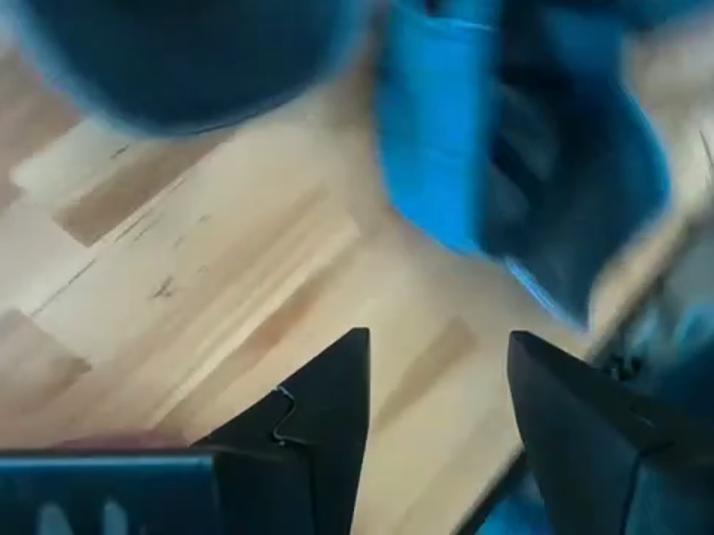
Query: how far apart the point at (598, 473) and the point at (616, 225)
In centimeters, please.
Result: 34.0 cm.
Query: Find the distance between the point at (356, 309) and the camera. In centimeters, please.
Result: 30.5 cm.
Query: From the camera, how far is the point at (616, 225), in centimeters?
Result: 35.5 cm.
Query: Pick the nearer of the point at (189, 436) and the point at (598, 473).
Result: The point at (598, 473).
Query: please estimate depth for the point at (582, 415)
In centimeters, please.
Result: 6.9 cm.
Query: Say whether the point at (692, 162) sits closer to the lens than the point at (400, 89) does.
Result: No.
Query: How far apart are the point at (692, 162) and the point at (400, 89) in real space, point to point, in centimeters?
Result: 34.6 cm.
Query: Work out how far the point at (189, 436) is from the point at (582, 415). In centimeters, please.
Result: 24.8 cm.
